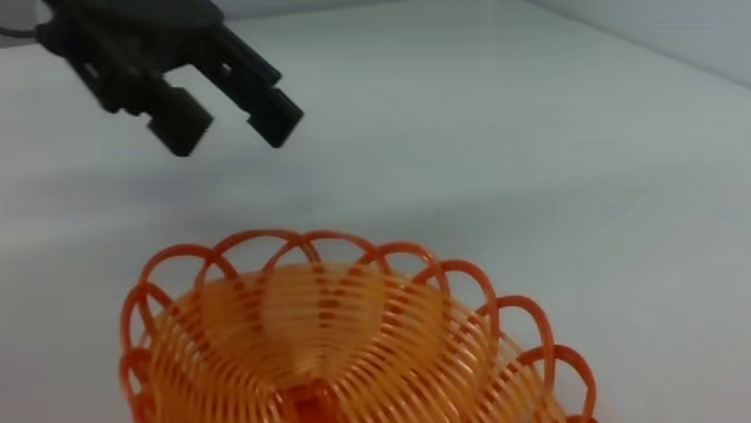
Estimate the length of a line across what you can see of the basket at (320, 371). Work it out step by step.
True size ≈ 13.4 cm
Edge pixels: (122, 357), (581, 357)
Size in the image = 581 - 122 = 459 px
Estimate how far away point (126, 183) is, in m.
0.54
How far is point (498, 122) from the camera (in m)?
0.62
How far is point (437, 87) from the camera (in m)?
0.68
